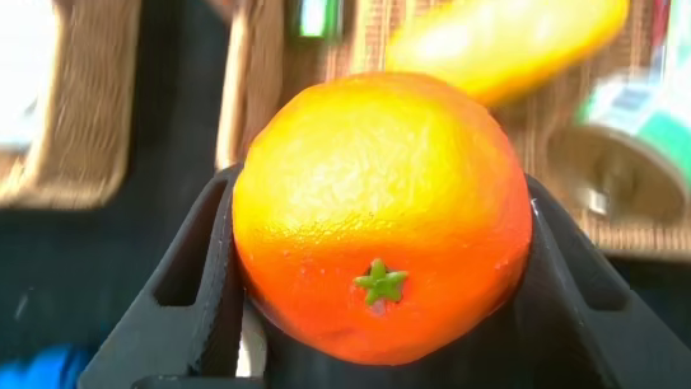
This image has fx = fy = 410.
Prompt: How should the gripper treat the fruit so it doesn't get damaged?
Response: Hold it with a gentle, steady grip and set it down softly so it doesn't bruise.

Prompt: Give me the range from the camera to the spot at pixel (320, 136). [cm] Round it. Just the number.
Response: 9

Prompt: For the spot at pixel (48, 224) and the spot at pixel (73, 102), how much farther from the camera is the first, in cm? Round it. Just the number.
Response: 5

Prompt: Please determine whether the point @ (381, 212) is closer to the camera than the spot at pixel (144, 202). Answer yes or no.
Response: yes

Prompt: Compute the depth of the spot at pixel (386, 249) in camera coordinates. [cm] Round it. Just the number.
Response: 9

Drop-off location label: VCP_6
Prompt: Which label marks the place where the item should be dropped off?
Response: The drop-off label is VCP_6.

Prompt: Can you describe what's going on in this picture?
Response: A dark two-fingered gripper is holding a bright orange citrus fruit with a small green star-shaped stem end. Behind it are woven baskets on a dark surface, one of them holding a blurry yellow object and a few other items.

